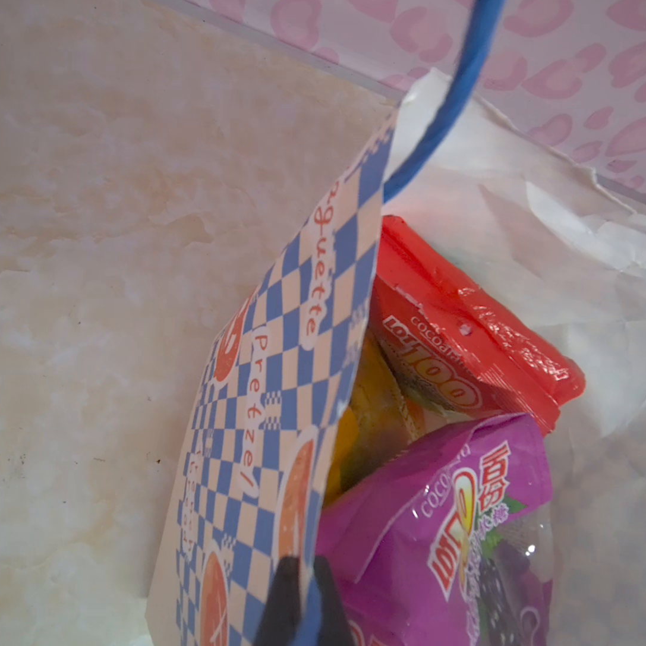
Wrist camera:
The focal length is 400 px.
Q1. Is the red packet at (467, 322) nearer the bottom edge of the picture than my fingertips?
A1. no

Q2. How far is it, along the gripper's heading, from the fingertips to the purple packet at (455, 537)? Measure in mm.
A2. 37 millimetres

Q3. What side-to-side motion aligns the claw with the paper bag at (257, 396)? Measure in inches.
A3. left: 0.5 inches

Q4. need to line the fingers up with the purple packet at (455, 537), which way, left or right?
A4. right

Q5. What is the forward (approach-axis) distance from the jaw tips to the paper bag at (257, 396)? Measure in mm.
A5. 43 millimetres

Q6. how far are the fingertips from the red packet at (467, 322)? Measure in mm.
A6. 145 millimetres

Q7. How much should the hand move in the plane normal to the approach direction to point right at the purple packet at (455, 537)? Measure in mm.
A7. right: 56 millimetres and down: 31 millimetres

